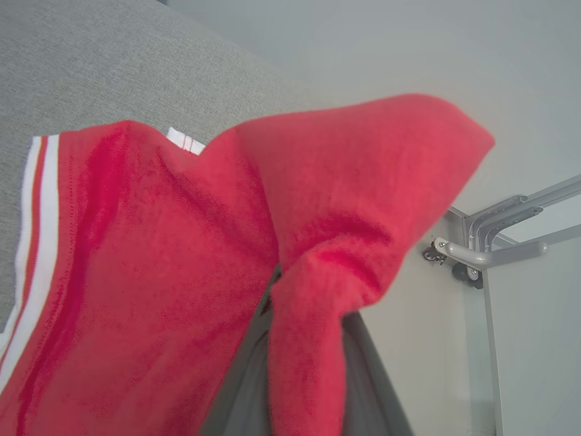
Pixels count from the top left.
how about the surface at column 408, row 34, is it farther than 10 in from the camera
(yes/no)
yes
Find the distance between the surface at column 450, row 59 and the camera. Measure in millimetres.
499 mm
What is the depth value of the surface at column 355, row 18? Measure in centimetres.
48.7 cm
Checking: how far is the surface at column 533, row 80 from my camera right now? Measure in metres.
0.488 m
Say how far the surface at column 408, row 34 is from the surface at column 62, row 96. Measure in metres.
0.482 m
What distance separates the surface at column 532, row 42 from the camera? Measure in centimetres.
44.7 cm
